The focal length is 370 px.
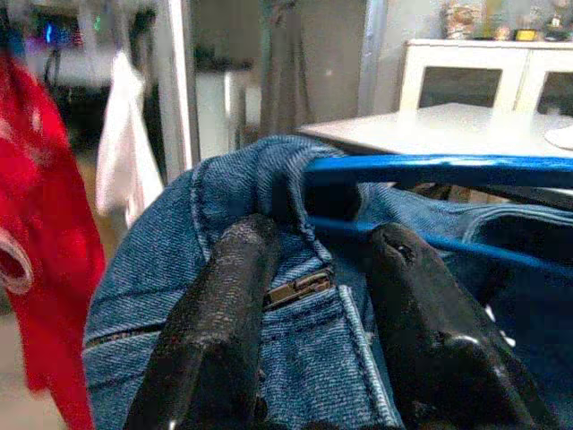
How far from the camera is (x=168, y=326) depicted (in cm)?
6.5

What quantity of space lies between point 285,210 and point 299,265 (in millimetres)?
17

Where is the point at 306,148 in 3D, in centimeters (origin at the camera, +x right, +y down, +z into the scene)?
(0.5, -1.9, 10.4)

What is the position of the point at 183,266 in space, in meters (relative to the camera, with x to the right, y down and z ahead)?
(-0.031, 0.015, 0.107)

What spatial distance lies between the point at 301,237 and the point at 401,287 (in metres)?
0.037

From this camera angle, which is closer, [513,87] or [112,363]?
[112,363]

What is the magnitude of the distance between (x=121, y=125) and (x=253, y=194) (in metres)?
0.641

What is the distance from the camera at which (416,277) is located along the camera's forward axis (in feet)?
0.238

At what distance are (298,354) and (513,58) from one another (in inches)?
51.02

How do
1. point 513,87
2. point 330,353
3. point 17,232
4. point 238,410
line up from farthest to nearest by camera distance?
point 513,87 → point 17,232 → point 330,353 → point 238,410

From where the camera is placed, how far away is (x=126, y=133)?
65.9 cm

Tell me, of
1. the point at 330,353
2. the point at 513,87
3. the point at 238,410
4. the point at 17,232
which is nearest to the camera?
the point at 238,410

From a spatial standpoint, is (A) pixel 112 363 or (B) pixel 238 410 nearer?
(B) pixel 238 410

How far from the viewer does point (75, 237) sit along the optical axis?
2.013 feet

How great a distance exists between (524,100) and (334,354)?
4.291 ft

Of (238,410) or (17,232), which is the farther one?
(17,232)

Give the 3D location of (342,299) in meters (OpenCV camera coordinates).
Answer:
(0.014, 0.022, 0.095)

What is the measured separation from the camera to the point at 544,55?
1060mm

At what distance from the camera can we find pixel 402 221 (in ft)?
0.433

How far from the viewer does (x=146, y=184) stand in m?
0.670

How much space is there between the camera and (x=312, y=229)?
10.8cm

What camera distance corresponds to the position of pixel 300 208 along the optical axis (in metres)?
0.106

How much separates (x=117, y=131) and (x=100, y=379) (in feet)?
2.124
